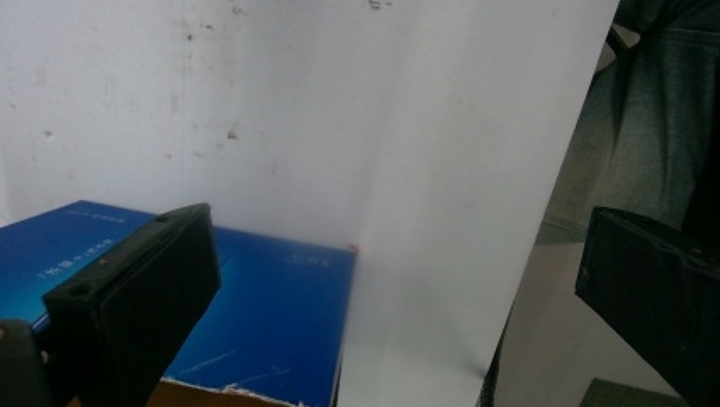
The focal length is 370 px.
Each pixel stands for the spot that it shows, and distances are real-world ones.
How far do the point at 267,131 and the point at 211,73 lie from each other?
59mm

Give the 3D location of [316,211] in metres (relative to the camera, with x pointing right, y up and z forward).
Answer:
(-0.037, -0.006, 0.309)

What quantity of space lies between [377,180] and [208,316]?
0.518ft

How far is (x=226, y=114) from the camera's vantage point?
28.8cm

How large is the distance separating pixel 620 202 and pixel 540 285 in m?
0.718

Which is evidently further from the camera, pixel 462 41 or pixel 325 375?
pixel 462 41

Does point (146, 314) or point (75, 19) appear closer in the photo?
point (146, 314)

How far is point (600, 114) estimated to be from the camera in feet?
1.336

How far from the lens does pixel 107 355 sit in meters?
0.058

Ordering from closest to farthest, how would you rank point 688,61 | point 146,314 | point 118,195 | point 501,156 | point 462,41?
point 146,314, point 462,41, point 501,156, point 118,195, point 688,61

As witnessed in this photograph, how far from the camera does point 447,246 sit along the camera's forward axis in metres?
0.312

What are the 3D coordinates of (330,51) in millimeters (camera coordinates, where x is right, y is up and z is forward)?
(-22, 112, 270)

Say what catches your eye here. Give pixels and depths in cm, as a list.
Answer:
- box (272, 312): 22.4 cm

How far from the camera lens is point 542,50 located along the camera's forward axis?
261mm

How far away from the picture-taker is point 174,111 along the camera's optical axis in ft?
0.952

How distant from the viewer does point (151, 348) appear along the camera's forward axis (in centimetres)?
6.9

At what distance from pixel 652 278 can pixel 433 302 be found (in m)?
0.268

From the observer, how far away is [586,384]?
3.714 feet
